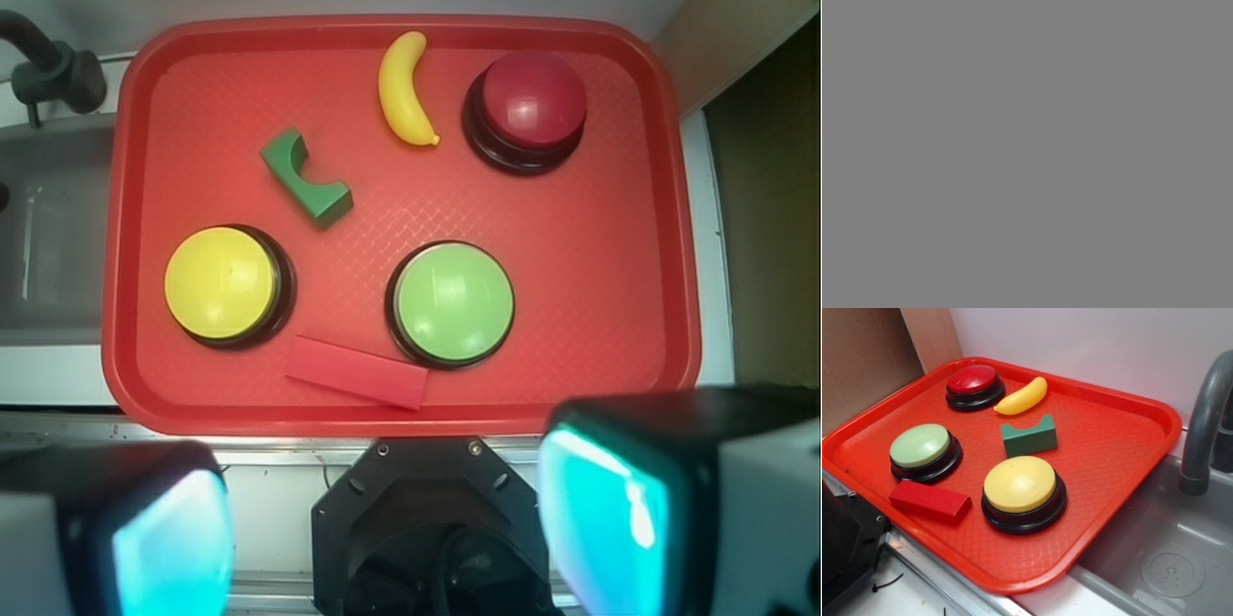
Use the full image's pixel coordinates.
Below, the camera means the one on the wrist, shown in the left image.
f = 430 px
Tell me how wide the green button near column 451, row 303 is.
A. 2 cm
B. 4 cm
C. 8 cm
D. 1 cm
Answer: C
